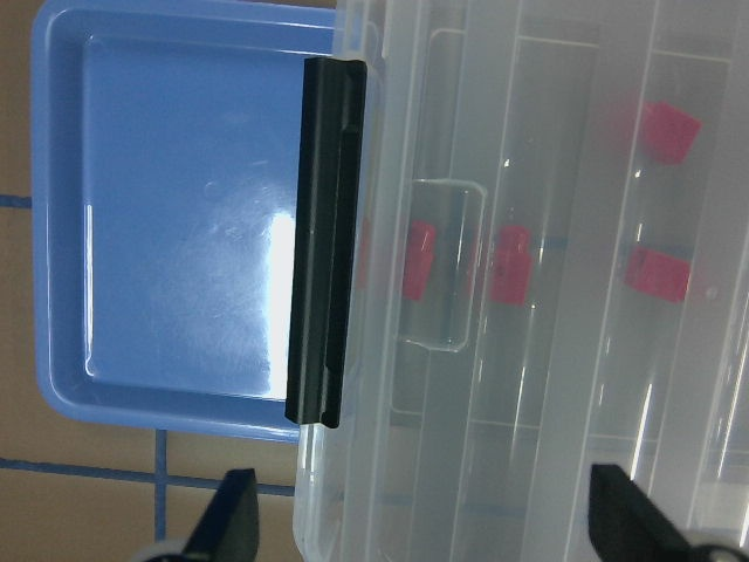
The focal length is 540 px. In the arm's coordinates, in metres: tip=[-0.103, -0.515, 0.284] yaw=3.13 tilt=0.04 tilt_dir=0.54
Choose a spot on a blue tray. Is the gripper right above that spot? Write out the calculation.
Blue tray: at (167, 100)
Going straight down, the gripper lands at: (407, 307)
Error right in the picture ≈ -0.182 m
Error up in the picture ≈ 0.168 m
Picture right, in the arm's axes = (cos(yaw), sin(yaw)) = (cos(3.13), sin(3.13)) = (-1.000, 0.012)
Picture up, in the arm's axes = (-sin(yaw), cos(yaw)) = (-0.012, -1.000)
Move = error right · picture right + error up · picture up = -0.182 · (-1.000, 0.012) + 0.168 · (-0.012, -1.000) = (0.180, -0.170) m
New position = tip + move = (-0.103, -0.515) + (0.180, -0.170) = (0.077, -0.685) m
Length of the move = √(0.180² + (-0.170)²) = 0.248 m
Lined up (within 0.02 m)? 0.248 ≥ 0.02, so no
